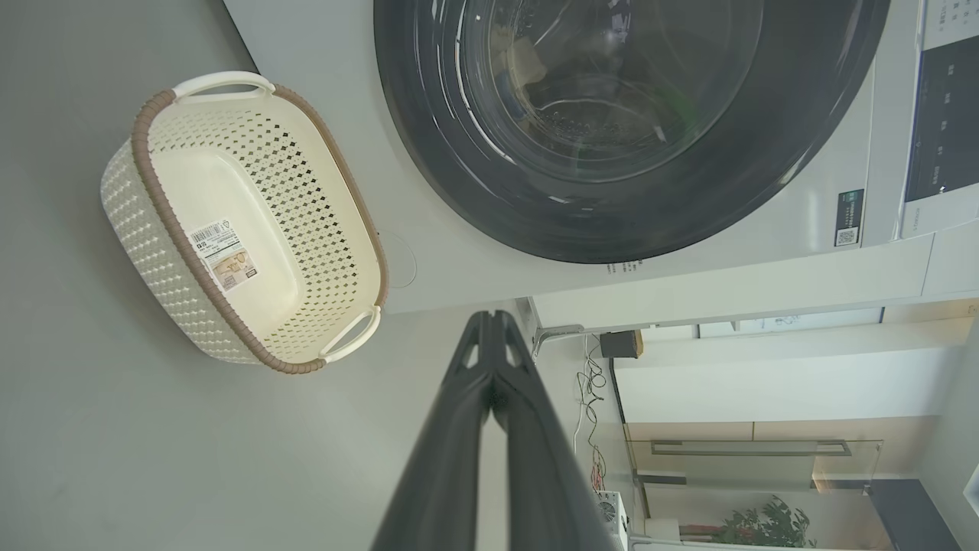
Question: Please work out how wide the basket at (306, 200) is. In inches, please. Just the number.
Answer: 9.4

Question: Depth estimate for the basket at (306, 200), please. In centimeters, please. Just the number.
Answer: 49.6

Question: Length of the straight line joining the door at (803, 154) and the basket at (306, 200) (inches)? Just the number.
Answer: 22.5

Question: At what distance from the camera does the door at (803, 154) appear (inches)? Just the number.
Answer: 13.9

